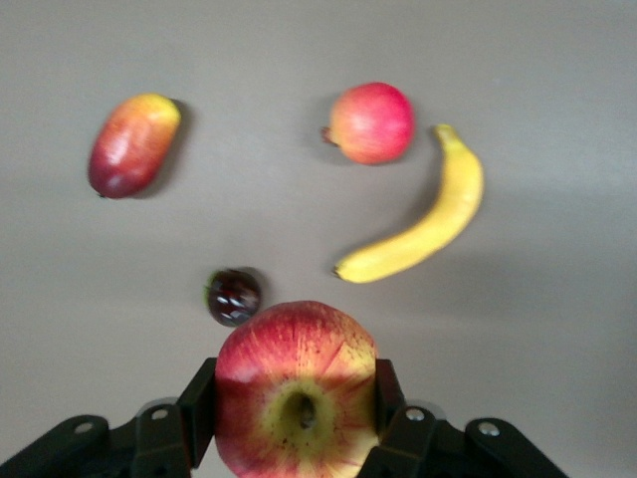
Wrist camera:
Which has the larger distance to the camera, the yellow banana at pixel (422,231) or the apple at pixel (296,349)?
=> Looking at the yellow banana at pixel (422,231) and the apple at pixel (296,349), the one further back is the yellow banana.
Which has the larger distance to the camera, point (532,60) or point (57,365)?
=> Looking at point (532,60) and point (57,365), the one further back is point (57,365).
Which has the larger distance to the camera, point (359,250) or point (42,367)?
=> Looking at point (359,250) and point (42,367), the one further back is point (42,367).
